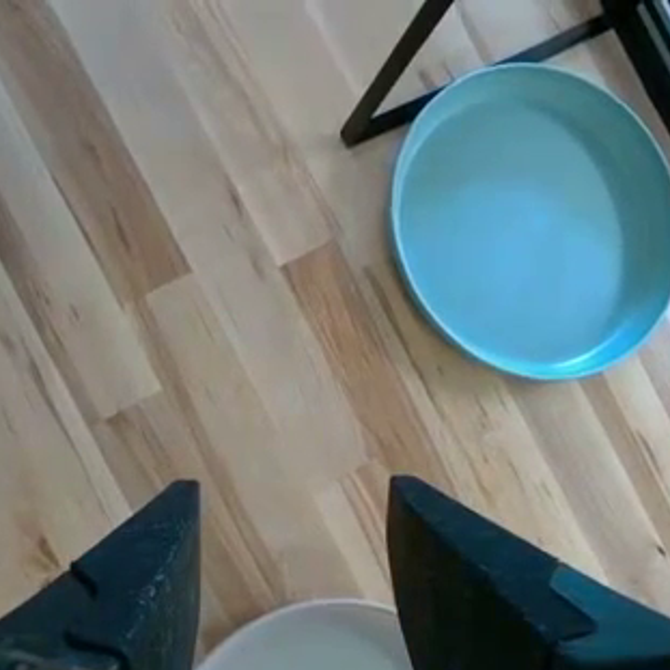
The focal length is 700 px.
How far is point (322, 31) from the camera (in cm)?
40.8
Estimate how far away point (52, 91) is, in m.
0.376
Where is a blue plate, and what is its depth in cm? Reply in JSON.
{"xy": [537, 222], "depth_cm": 42.0}
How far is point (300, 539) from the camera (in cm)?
37.9
